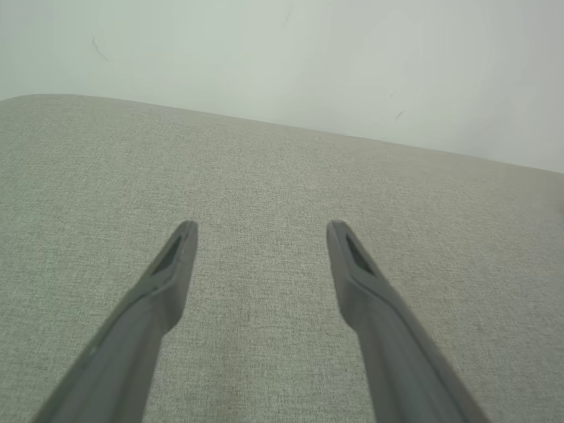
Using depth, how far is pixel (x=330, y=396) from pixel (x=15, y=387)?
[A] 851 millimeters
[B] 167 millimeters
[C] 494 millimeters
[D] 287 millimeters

B

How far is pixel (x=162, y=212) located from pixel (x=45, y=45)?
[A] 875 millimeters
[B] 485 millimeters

B

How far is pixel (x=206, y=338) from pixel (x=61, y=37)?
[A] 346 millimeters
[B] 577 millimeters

B

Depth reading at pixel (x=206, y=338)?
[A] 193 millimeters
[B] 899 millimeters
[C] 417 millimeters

A

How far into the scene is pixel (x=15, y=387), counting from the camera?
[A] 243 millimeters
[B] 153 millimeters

B

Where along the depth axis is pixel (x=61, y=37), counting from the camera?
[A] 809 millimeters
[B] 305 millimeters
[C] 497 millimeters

C

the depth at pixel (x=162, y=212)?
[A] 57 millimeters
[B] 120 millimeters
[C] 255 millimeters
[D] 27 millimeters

C

